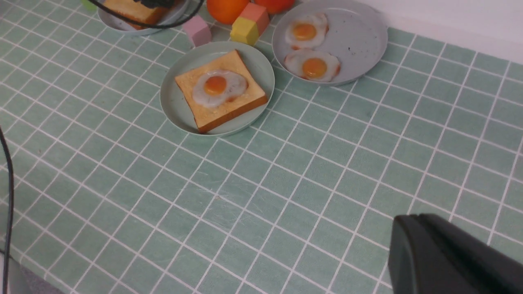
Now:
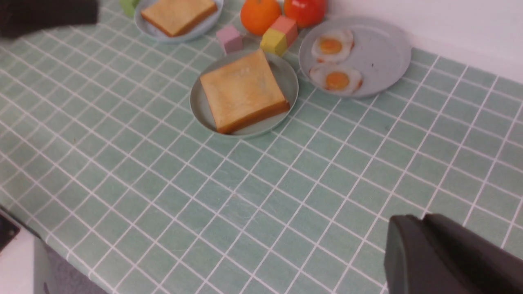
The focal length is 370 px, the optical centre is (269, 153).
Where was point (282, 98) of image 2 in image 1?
[262, 93]
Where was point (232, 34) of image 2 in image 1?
[200, 26]
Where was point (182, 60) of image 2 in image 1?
[148, 56]
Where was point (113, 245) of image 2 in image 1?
[93, 261]
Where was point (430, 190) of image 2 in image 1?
[417, 175]
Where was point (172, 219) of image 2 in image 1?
[153, 229]
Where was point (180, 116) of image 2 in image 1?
[152, 116]
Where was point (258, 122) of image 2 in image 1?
[235, 117]
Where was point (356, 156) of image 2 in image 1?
[339, 146]
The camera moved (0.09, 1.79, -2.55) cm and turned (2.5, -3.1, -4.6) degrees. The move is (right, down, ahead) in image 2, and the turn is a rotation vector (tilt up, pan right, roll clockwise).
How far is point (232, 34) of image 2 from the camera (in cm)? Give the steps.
Match in image 1: (200, 26)
Lens distortion: small
Without the rotation = (200, 26) rotated by (-2.5, 3.1, 4.6) degrees = (231, 40)
Parallax in y = 40 − 34 = 6 px, too small to triangulate
Depth ≈ 68.4 cm
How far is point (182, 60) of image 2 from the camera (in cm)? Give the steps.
Match in image 1: (148, 56)
Lens distortion: small
Without the rotation = (148, 56) rotated by (-2.5, 3.1, 4.6) degrees = (178, 66)
Parallax in y = 66 − 60 = 6 px, too small to triangulate
Depth ≈ 71.9 cm
